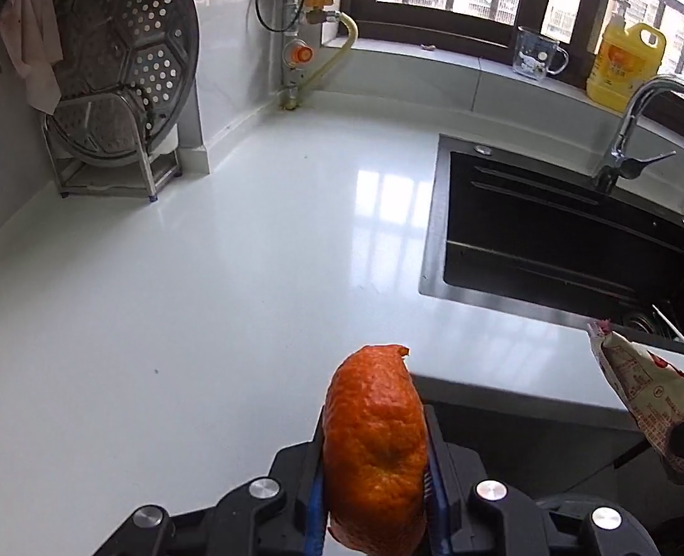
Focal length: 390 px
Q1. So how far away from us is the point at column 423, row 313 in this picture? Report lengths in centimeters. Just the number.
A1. 35.9

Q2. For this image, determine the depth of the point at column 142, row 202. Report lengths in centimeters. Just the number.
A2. 49.4

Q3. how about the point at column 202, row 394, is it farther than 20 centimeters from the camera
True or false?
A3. true

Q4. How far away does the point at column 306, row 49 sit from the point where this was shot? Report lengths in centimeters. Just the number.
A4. 62.0

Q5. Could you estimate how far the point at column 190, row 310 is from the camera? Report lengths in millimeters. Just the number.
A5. 352

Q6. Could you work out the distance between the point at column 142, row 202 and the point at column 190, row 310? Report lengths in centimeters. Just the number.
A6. 24.4

